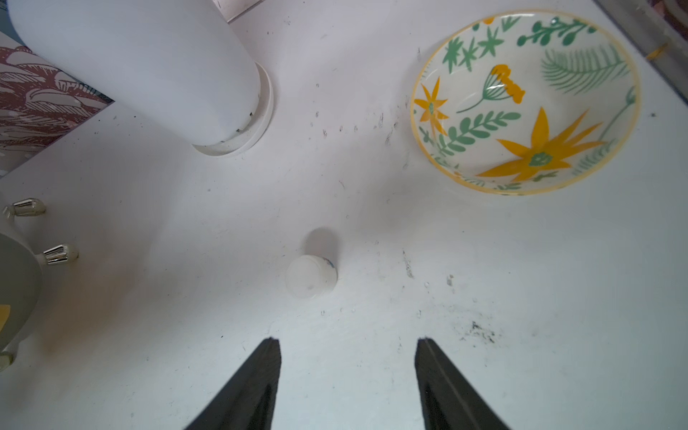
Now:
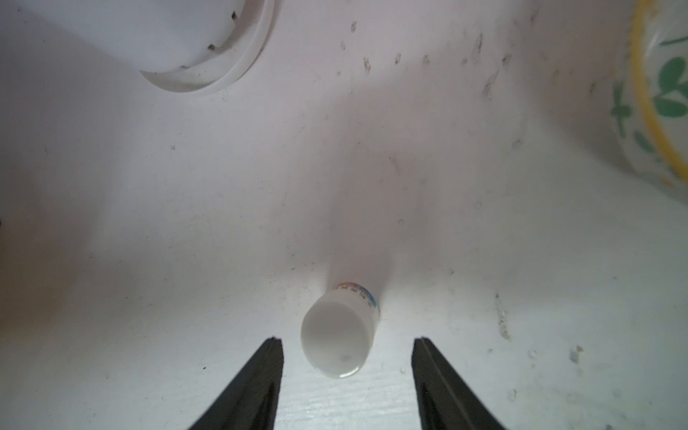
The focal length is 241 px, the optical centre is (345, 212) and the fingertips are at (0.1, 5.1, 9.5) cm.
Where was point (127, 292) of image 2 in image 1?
[169, 291]
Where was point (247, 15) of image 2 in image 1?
[257, 113]
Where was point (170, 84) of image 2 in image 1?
[210, 152]
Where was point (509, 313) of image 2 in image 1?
[411, 261]
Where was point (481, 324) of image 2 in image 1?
[397, 271]
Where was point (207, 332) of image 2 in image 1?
[225, 309]
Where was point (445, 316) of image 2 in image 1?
[376, 270]
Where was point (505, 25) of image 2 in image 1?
[393, 108]
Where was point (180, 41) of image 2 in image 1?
[220, 126]
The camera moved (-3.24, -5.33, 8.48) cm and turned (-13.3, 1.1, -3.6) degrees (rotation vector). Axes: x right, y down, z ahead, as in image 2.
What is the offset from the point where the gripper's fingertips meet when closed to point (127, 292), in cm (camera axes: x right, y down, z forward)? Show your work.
Match in image 1: (169, 291)
Lens distortion: small
Without the rotation = (169, 291) rotated by (13.3, -1.1, 3.6) degrees = (167, 222)
Parallax in y = 222 - 292 = -70 px
Pixels from centre = 222 - 212 = 10 px
Depth = (focal length * move down - pixels from centre * move ahead) / parallax = (241 * (-5.33) - 10 * 8.48) / (-70) = (-1284.53 - 84.8) / (-70) = -1369.33 / (-70) = 19.6 cm
Right of the camera ≈ -17.8 cm
Down from the camera ≈ 6.2 cm
Offset = (right, down, depth) - fingertips = (-17.8, 6.2, 19.6) - (0.1, 5.1, 9.5) = (-17.9, 1.1, 10.1) cm
Would closing now pinch that exact spot? no
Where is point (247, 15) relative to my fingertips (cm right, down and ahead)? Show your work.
Match in image 1: (257, 113)
Lens distortion: small, but non-square pixels can throw off triangulation
Depth by eye ≈ 13.9 cm
Right of the camera ≈ -5.7 cm
Down from the camera ≈ -10.6 cm
Offset = (right, down, depth) - fingertips = (-5.7, -10.6, 13.9) - (0.1, 5.1, 9.5) = (-5.8, -15.7, 4.4) cm
Would closing now pinch that exact spot? no
